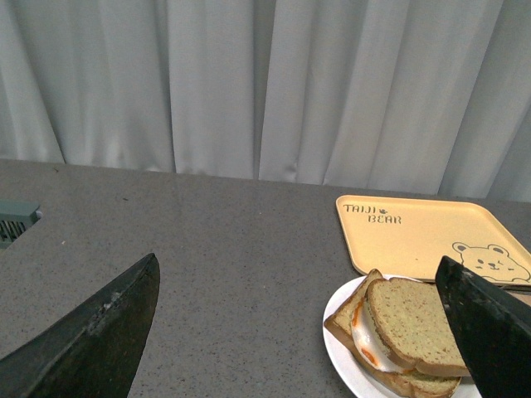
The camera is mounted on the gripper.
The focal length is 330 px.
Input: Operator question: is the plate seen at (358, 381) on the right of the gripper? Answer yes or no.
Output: yes
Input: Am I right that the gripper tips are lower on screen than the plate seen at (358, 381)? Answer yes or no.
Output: no
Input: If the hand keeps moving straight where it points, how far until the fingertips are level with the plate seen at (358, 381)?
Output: 12.3 cm
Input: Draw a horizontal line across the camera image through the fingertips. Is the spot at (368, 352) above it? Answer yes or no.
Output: no
